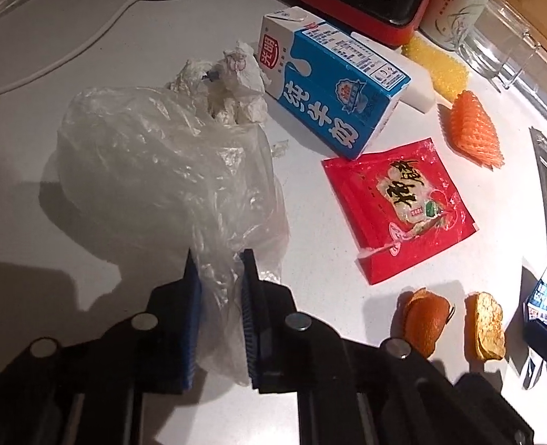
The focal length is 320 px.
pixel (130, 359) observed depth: 6 centimetres
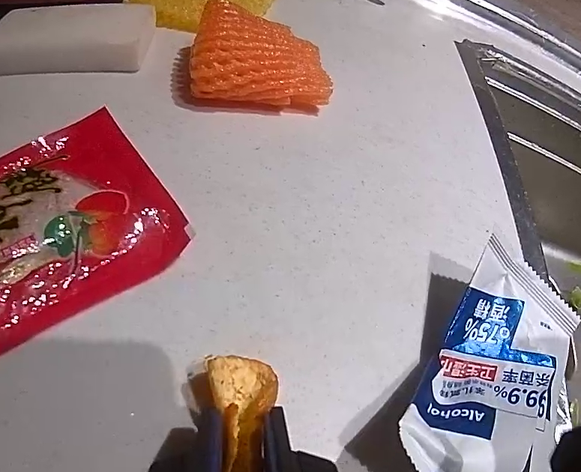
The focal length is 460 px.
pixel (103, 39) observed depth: 23 centimetres
